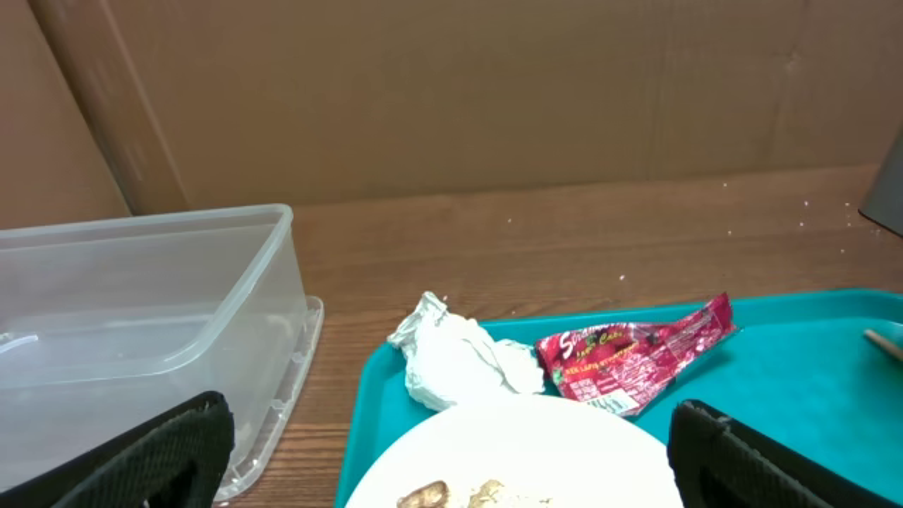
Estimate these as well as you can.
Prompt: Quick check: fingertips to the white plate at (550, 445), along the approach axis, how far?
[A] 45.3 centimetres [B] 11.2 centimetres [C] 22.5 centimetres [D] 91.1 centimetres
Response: B

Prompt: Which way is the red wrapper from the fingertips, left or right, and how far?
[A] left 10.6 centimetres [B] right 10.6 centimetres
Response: B

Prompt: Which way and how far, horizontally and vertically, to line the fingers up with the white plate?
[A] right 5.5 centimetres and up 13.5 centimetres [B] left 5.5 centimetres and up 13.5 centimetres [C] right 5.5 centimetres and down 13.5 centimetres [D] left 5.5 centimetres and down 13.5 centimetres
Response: C

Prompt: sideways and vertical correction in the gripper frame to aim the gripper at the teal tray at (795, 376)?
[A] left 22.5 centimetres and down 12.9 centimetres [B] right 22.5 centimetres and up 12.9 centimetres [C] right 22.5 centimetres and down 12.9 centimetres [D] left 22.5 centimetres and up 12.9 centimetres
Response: C

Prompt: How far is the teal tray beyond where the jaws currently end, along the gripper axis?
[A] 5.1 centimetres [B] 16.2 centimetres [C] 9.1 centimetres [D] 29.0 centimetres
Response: B

